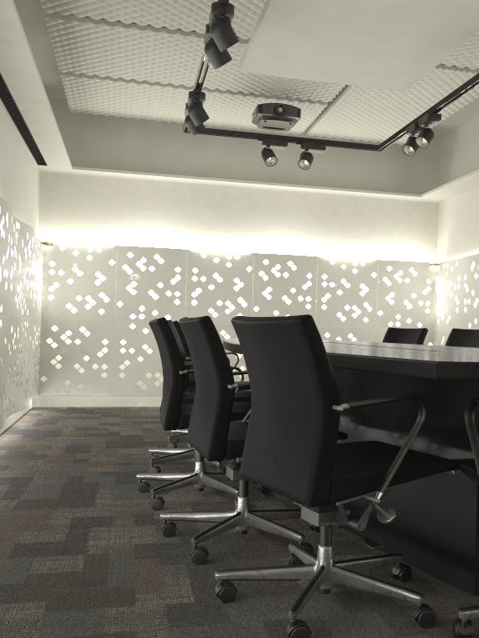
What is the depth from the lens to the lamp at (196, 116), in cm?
450.7
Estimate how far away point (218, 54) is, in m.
3.283
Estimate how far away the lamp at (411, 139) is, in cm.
484.0
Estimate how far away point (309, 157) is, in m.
5.311
